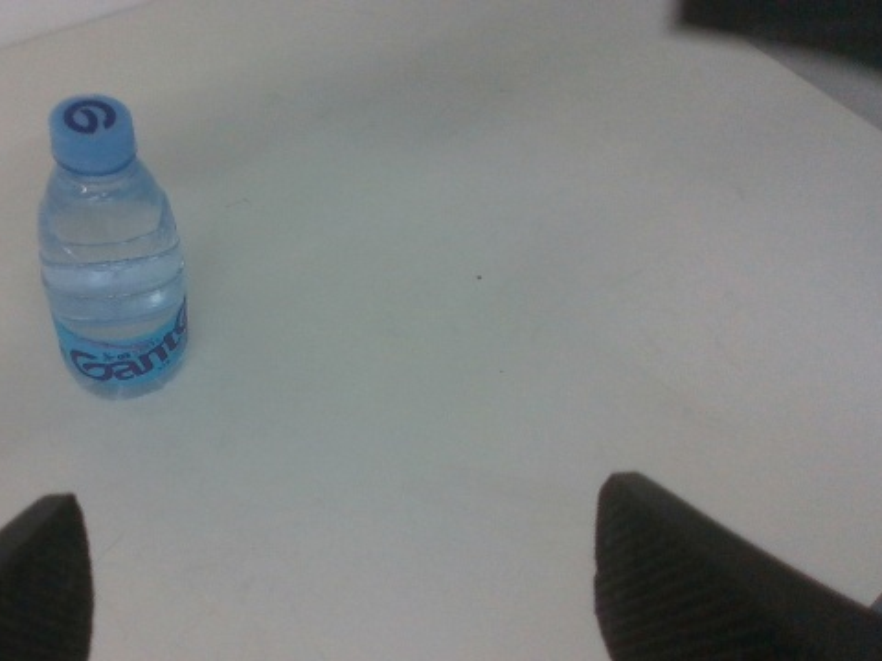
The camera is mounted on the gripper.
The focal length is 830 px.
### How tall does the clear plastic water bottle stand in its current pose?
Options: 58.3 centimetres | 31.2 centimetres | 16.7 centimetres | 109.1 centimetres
16.7 centimetres

